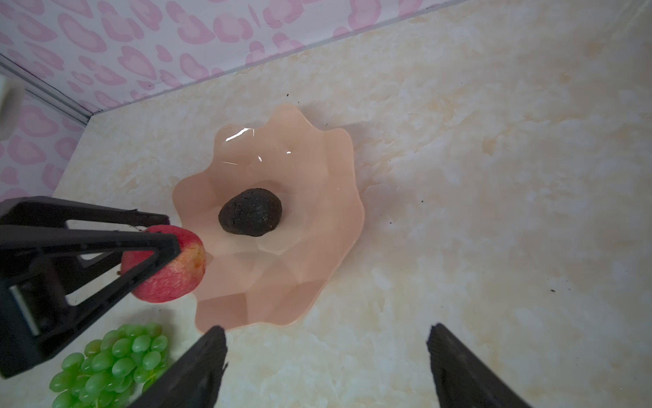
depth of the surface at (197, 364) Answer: 7.5 centimetres
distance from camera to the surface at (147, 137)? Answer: 49.7 centimetres
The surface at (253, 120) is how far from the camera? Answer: 41.1 centimetres
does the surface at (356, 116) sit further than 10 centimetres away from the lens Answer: yes
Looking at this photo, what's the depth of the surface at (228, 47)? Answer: 47.5 centimetres
